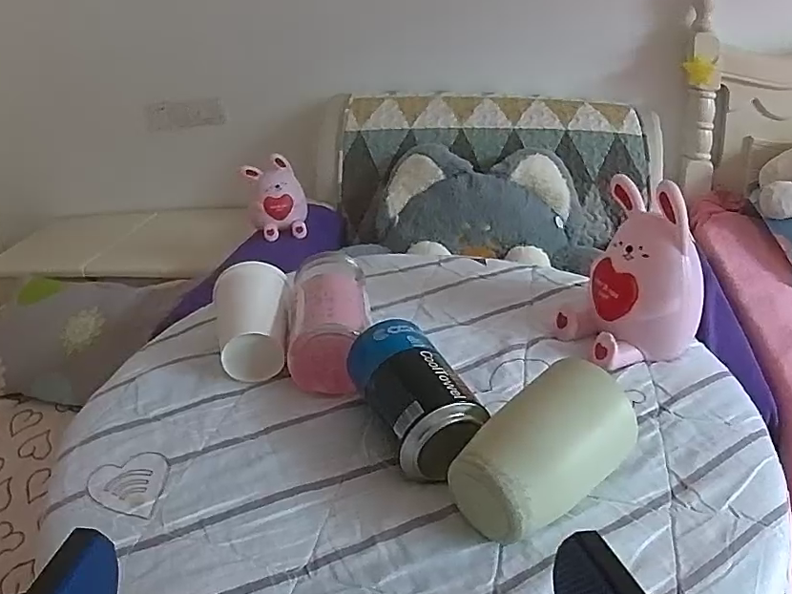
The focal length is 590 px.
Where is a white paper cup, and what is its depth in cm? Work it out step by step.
Position in the image: (248, 320)
Edges: (215, 321), (283, 324)
Apparent span = √((283 - 215)² + (324 - 321)²) = 68 px
Actual span ≈ 5.6 cm
Distance = focal length · actual span / apparent span = 590 · 5.6 / 68 = 48.6 cm
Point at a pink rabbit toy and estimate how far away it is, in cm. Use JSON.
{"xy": [641, 284], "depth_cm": 42.7}
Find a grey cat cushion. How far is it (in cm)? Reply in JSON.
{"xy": [478, 206], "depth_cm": 103.9}
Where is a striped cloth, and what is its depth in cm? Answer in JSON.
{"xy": [305, 583], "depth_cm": 31.9}
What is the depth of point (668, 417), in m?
0.392
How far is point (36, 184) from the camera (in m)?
1.821
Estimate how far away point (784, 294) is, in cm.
79.1
